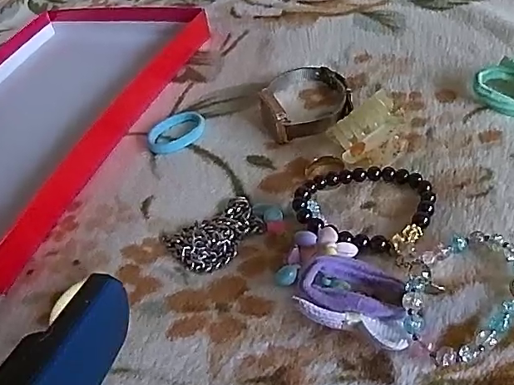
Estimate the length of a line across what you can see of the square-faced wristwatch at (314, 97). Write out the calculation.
True size ≈ 6.0 cm
Opposite edges: (262, 113), (349, 88)
Size in pixels = √((349 − 262)² + (113 − 88)²) = 91 px
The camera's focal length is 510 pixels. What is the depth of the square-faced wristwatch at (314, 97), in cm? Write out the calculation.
Depth = focal length × true size ÷ size in pixels = 510 × 6.0 ÷ 91 = 33.6 cm
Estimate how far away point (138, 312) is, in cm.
21.8
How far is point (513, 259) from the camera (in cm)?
21.3
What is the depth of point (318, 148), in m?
0.305
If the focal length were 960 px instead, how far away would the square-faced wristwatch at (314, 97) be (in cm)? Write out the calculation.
Depth = focal length × true size ÷ size in pixels = 960 × 6.0 ÷ 91 = 63.3 cm
